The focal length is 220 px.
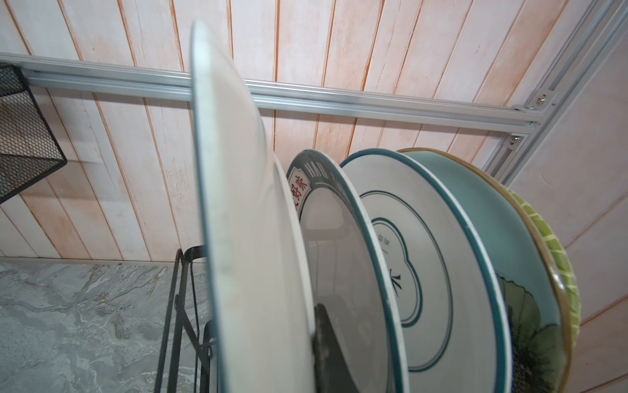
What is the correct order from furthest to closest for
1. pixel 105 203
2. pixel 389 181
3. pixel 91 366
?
1. pixel 105 203
2. pixel 91 366
3. pixel 389 181

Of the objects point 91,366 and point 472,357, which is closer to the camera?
point 472,357

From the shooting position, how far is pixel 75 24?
296 millimetres

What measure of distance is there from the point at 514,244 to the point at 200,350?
0.159 metres

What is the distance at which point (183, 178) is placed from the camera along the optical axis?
427mm

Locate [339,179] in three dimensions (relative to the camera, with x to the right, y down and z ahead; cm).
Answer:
(2.0, -0.6, 11.0)

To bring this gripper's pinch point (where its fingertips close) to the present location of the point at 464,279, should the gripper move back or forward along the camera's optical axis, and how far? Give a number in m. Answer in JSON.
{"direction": "forward", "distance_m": 0.019}

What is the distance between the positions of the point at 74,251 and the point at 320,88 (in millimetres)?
641

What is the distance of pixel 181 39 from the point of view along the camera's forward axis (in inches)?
12.25

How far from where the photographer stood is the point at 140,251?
20.35 inches

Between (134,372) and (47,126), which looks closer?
(47,126)

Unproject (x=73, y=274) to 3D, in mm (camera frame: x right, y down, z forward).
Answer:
(-483, 163, 469)

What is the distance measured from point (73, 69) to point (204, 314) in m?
0.415

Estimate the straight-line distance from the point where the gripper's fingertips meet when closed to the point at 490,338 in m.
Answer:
0.086

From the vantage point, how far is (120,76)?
11.44 inches

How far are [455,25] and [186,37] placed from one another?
0.379 m

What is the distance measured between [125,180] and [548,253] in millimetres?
557

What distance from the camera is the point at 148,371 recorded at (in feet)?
1.169

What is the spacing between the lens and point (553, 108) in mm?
327

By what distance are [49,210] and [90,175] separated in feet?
0.447

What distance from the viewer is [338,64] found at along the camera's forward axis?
33.3cm

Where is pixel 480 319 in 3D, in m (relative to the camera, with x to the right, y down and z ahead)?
(0.085, 0.055, 0.102)

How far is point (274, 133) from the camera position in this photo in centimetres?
38.7

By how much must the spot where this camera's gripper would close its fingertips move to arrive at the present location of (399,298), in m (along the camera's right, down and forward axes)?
(0.080, 0.027, 0.076)

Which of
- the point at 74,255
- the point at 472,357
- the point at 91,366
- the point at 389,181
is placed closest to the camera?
the point at 472,357

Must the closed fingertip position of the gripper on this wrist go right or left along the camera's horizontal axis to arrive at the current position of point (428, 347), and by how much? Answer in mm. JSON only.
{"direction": "right", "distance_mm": 43}

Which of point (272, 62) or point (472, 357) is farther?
point (272, 62)
